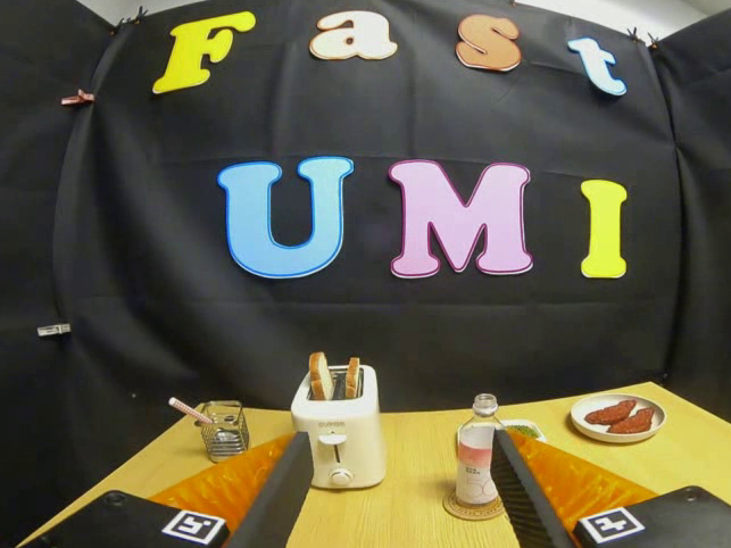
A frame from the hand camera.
**Question:** Let me know the depth of the round cork coaster @ (472, 509).
**Answer:** That's 39.1 cm.

**Question:** Estimate how far from the lens the white toaster @ (339, 430) is.
**Answer:** About 45.5 cm from the camera.

**Question:** From point (257, 239), how far is the round cork coaster @ (472, 509)?
**Answer:** Around 72.8 cm.

**Question:** So how far away from us is point (539, 457) in this picture?
**Answer:** Somewhere near 10.7 cm.

**Question:** Which is closer: point (257, 239), the white plate @ (617, 417)?
**Answer:** Pretty sure it's the white plate @ (617, 417).

**Question:** Tell me how far into the scene point (565, 525) sits, measured from the camera.
**Answer:** About 6.4 cm.

**Question:** Determine the additional camera distance of point (343, 152) over point (262, 455).
**Answer:** 69.8 cm behind.

